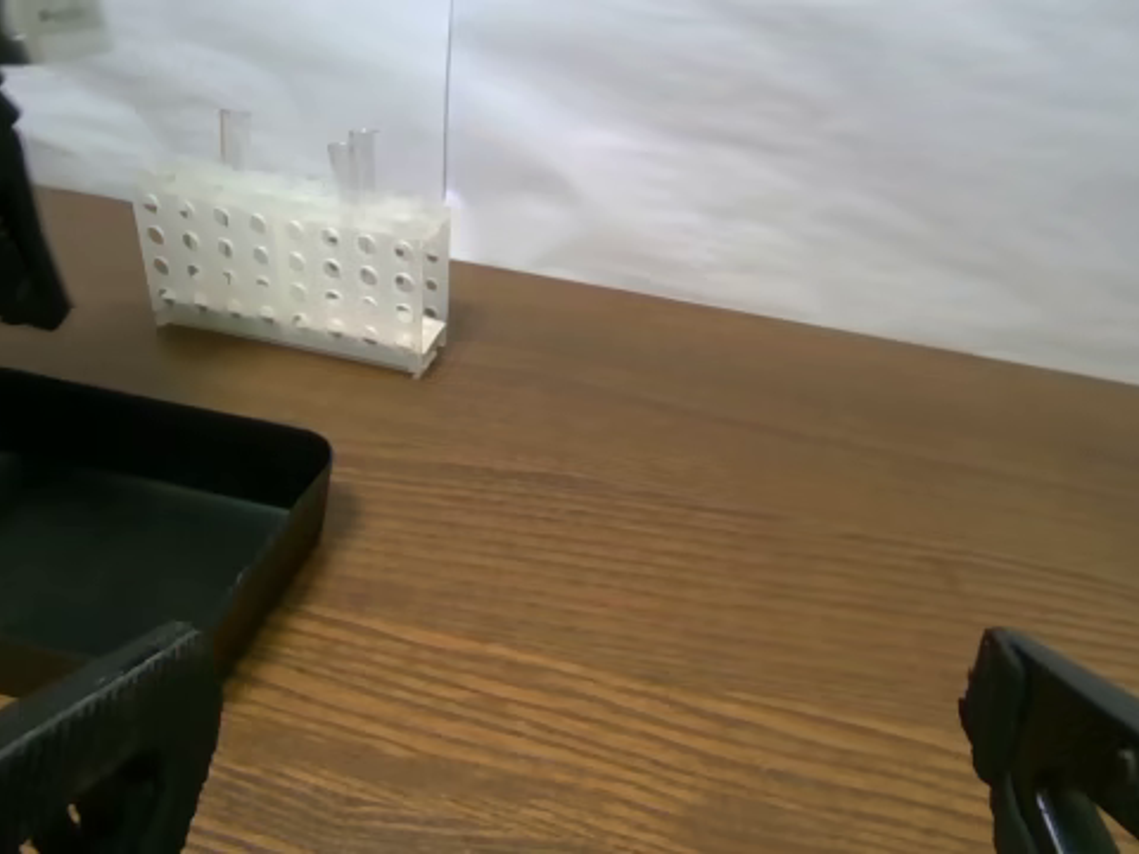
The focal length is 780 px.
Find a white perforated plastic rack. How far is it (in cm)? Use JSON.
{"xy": [300, 262], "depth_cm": 46.3}
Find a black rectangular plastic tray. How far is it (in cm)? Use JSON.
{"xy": [79, 513], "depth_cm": 34.8}
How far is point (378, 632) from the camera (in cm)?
31.6
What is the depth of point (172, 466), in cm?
36.4
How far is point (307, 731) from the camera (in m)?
0.28
